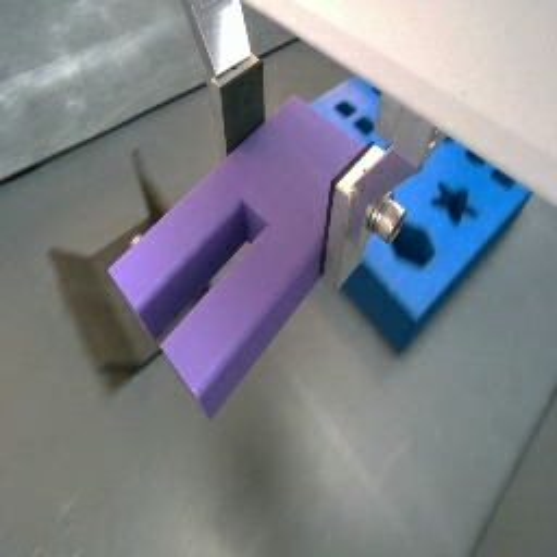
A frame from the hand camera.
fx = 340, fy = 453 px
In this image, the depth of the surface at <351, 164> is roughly 10.9cm.
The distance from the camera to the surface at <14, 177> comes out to 41.9cm.
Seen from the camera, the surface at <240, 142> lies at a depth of 14.9cm.
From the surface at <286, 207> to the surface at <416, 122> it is 5.2cm.
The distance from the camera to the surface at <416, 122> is 9.2cm.
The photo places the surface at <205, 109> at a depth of 49.3cm.
